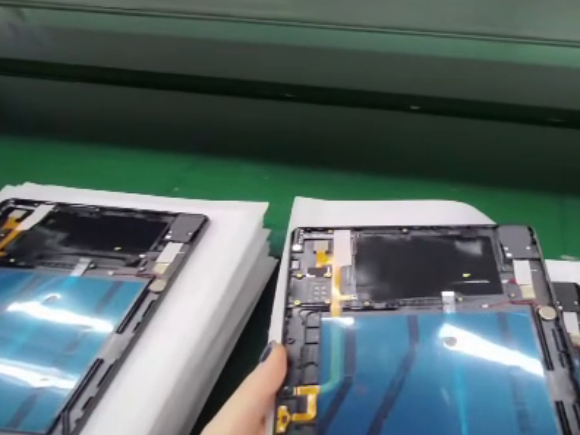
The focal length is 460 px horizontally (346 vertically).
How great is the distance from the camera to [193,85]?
0.773 meters

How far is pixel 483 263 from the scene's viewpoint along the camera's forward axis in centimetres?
26.2

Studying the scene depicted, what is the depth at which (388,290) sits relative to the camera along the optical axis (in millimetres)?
263

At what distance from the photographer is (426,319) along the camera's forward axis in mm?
250

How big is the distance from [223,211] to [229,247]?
4.2cm

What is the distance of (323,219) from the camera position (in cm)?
29.7

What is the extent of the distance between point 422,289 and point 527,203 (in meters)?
0.282

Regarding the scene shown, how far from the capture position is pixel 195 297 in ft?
1.043

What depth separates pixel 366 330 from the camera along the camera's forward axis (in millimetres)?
254

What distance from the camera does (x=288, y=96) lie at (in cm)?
70.5

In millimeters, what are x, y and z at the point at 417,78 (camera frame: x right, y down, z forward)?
(215, -314, 730)

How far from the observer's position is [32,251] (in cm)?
37.4

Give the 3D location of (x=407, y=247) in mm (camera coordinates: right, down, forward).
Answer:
(73, 25, 276)

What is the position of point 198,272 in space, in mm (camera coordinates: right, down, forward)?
(-56, 48, 331)
